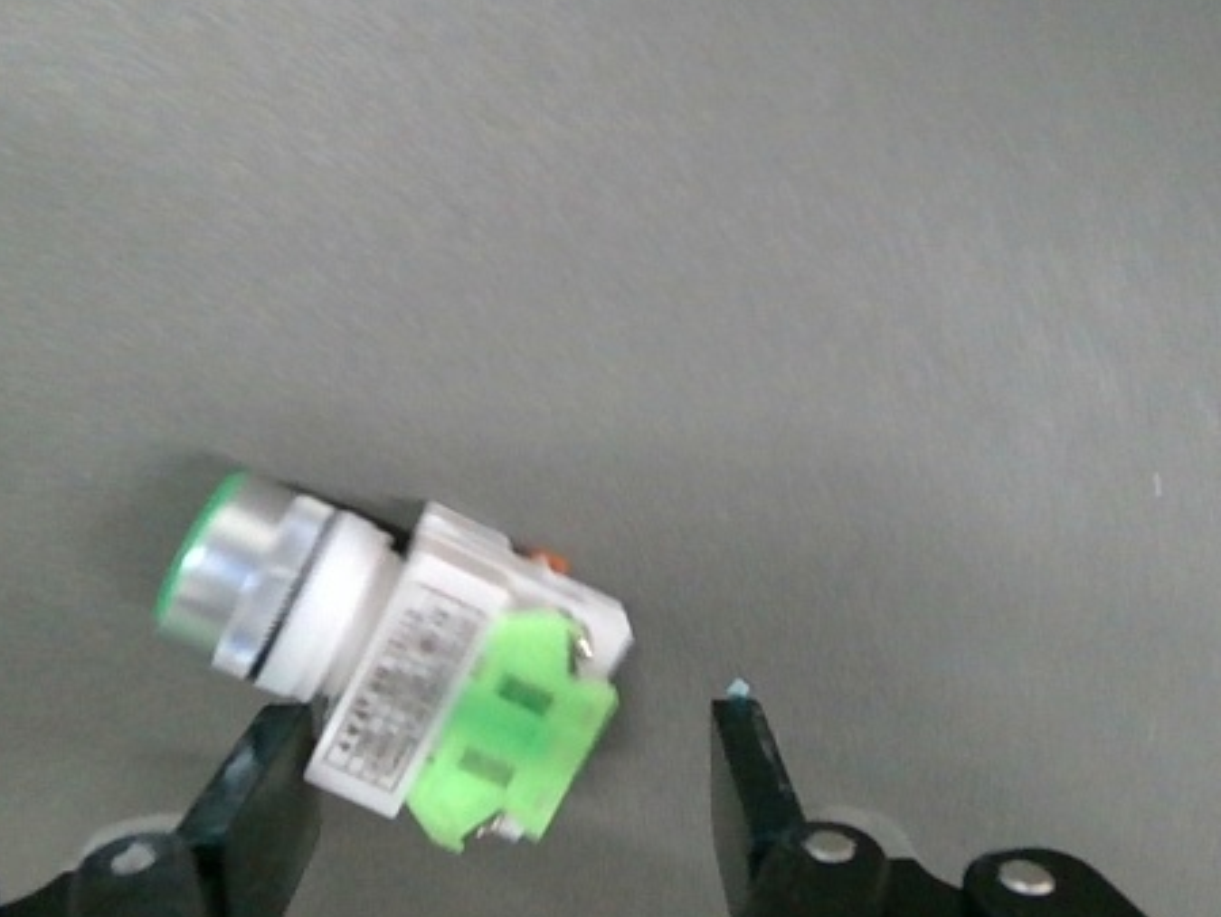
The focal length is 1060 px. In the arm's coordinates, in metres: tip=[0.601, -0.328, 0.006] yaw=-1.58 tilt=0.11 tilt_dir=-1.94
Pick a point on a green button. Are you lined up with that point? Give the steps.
Green button: at (397, 649)
Going straight down, the gripper lands at: (515, 799)
Offset right in the image ≈ -0.016 m
Offset up in the image ≈ 0.029 m
Image right, in the arm's axes = (cos(yaw), sin(yaw)) = (cos(-1.58), sin(-1.58)) = (-0.009, -1.000)
Image up, in the arm's axes = (-sin(yaw), cos(yaw)) = (1.000, -0.009)
Move = offset right × image right + offset up × image up = -0.016 × (-0.009, -1.000) + 0.029 × (1.000, -0.009) = (0.029, 0.016) m
New position = tip + move = (0.601, -0.328) + (0.029, 0.016) = (0.630, -0.312) m
Length of the move = √(0.029² + 0.016²) = 0.033 m
Lined up (within 0.02 m)? 0.033 ≥ 0.02, so no
